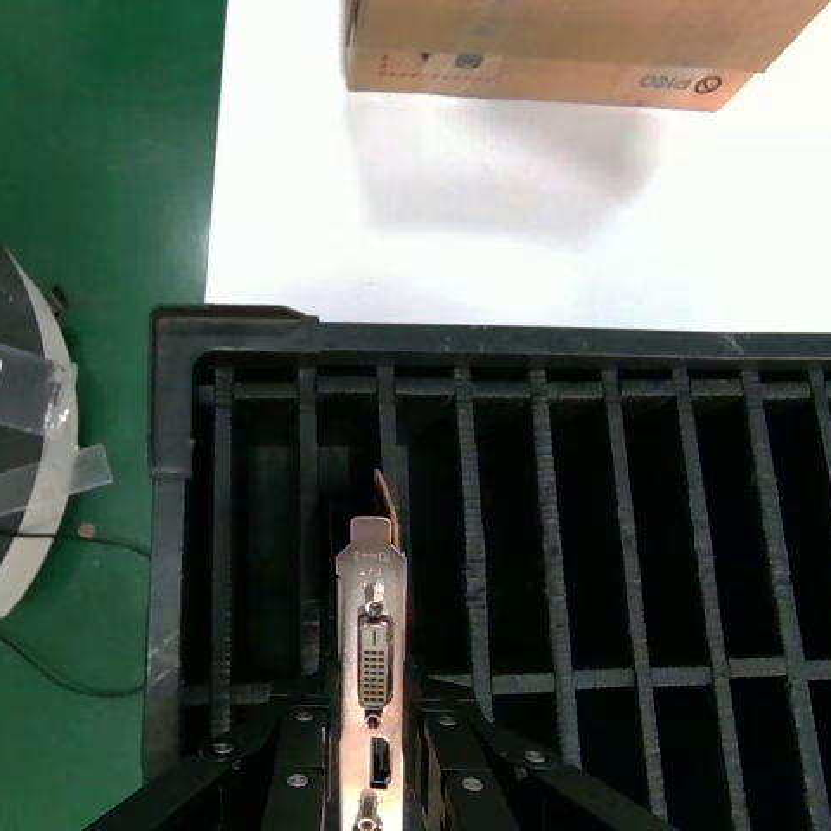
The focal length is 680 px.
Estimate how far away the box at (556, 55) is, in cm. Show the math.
True span ≈ 31.5 cm
Endpoints: (347, 55), (778, 55)
Span in the image = 778 - 347 = 431 px
Distance from the camera = focal length × true span / span in the image = 680 × 31.5 / 431 = 49.7 cm
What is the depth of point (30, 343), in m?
0.942
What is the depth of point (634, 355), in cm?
33.2
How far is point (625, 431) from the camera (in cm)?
38.6
